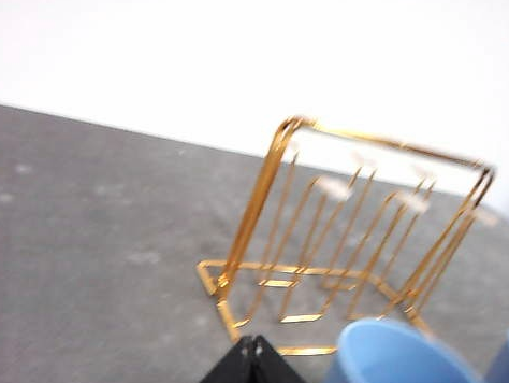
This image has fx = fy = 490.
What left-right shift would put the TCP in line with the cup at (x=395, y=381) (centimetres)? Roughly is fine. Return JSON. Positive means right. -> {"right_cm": 9}
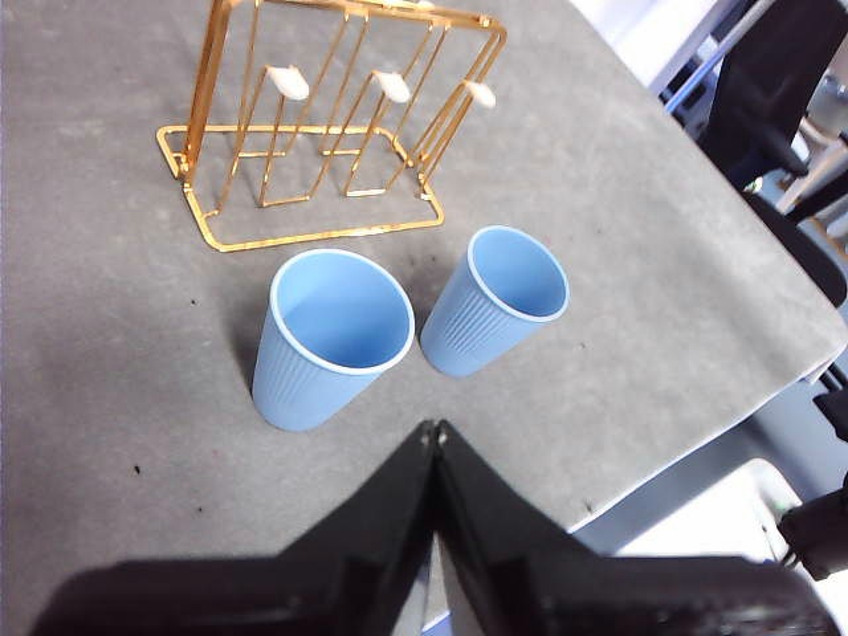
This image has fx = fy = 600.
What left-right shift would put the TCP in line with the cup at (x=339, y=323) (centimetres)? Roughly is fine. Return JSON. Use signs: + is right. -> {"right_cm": -6}
